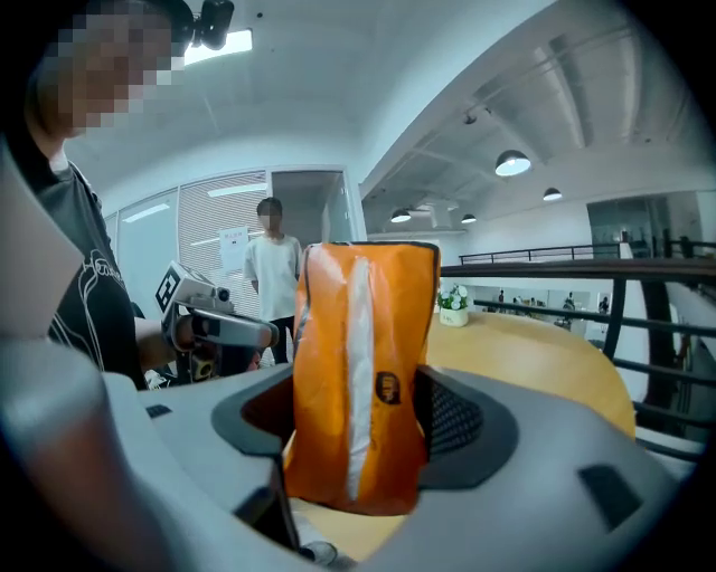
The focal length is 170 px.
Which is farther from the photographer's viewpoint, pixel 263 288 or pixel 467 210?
pixel 467 210

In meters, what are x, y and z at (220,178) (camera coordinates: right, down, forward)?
(-1.436, -1.103, 1.289)

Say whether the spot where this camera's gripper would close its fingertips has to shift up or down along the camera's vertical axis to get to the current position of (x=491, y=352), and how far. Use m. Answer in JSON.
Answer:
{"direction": "down", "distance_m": 0.154}

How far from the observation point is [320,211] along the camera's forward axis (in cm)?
225.3

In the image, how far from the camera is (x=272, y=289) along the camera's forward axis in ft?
3.60

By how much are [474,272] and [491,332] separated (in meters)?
0.41

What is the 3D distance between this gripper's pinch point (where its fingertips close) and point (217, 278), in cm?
185.6

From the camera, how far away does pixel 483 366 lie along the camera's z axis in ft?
1.18

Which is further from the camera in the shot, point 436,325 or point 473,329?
point 436,325

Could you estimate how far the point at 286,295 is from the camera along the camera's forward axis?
3.747ft

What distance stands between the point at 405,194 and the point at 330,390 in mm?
4972

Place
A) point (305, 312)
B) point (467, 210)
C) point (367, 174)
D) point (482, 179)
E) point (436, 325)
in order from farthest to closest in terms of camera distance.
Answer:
1. point (467, 210)
2. point (482, 179)
3. point (367, 174)
4. point (436, 325)
5. point (305, 312)

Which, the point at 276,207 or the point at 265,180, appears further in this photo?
the point at 265,180

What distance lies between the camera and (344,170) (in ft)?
5.72

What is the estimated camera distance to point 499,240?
14.376 feet

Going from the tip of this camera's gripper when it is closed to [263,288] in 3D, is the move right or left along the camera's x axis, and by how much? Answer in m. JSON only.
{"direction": "left", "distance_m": 0.659}

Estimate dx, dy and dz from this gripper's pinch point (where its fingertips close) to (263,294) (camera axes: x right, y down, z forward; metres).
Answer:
(-0.664, 0.022, 0.987)

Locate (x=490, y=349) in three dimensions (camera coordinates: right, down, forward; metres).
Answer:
(0.410, 0.204, 0.427)

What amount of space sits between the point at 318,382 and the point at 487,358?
53.1 centimetres

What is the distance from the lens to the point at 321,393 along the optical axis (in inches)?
2.65

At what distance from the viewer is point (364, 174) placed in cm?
171.3

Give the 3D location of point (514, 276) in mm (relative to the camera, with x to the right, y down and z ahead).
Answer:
(725, -34, 623)

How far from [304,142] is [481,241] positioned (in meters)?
5.87

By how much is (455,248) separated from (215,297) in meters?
6.18

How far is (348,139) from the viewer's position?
1.73 m

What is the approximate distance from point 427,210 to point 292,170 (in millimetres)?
3756

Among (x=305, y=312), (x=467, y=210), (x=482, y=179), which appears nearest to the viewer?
(x=305, y=312)
